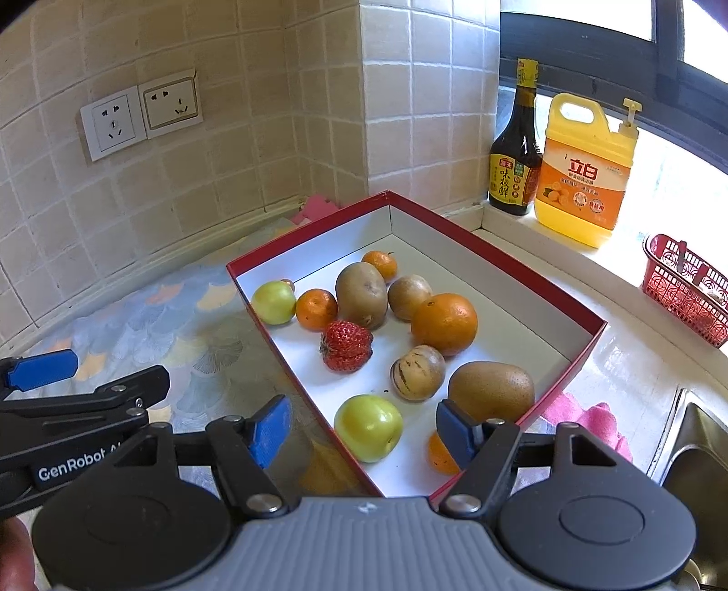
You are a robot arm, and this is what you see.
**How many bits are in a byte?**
Eight bits

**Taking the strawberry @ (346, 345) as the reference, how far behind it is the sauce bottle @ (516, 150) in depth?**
16.1 centimetres.

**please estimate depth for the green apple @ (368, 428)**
22.5 centimetres.

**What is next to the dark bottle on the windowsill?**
A yellow jug with an orange label is next to the dark bottle.

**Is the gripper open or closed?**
The gripper is open.

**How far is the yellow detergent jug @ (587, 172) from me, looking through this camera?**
37.8 centimetres.

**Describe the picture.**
A black gripper with blue pads is in front of a red-rimmed white box of assorted fruit on a kitchen counter, with a tiled wall, a windowsill and a sink around it.

